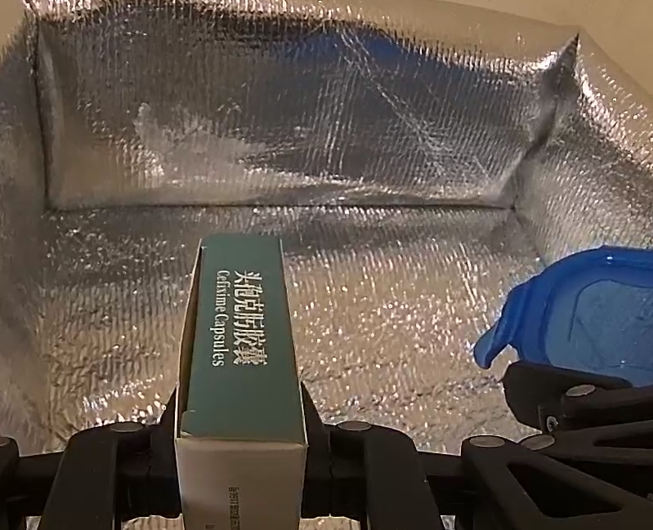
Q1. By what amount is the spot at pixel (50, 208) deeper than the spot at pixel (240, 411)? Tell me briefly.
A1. 17.1 centimetres farther.

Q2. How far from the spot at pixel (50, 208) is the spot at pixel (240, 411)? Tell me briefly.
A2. Just about 21.2 centimetres.

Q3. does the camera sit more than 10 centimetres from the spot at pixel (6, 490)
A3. no

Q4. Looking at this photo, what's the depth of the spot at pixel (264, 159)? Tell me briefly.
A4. 27.3 centimetres from the camera.

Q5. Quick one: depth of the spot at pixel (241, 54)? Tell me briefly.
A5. 23.5 centimetres or so.

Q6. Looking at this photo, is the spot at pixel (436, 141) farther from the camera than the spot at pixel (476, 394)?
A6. yes

